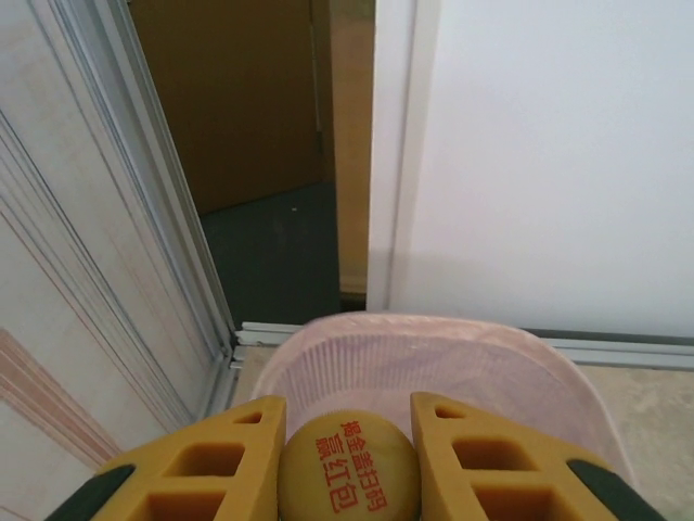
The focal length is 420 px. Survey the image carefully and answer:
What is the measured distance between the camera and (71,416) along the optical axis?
373 mm

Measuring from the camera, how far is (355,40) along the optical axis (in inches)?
17.14

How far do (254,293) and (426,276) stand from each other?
1157mm

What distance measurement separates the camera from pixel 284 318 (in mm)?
1637

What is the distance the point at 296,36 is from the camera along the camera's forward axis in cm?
177.8

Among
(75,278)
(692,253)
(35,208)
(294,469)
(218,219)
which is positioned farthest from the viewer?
(218,219)

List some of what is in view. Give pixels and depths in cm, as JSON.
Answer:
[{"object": "orange cap", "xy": [349, 467], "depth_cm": 7.2}]

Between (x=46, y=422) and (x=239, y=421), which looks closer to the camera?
(x=239, y=421)

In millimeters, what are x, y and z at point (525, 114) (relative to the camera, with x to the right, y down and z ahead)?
(210, -164, 482)

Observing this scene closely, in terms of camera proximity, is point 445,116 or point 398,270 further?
point 398,270

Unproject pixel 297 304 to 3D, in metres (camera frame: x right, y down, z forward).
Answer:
(-0.179, 0.185, 1.683)

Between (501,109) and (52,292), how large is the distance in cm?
48.4

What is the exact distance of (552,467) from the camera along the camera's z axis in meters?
0.061

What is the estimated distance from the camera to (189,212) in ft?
1.728

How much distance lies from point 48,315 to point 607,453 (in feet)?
1.393

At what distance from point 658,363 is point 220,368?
0.677 meters

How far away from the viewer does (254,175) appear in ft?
6.842

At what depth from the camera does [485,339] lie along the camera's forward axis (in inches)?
12.93
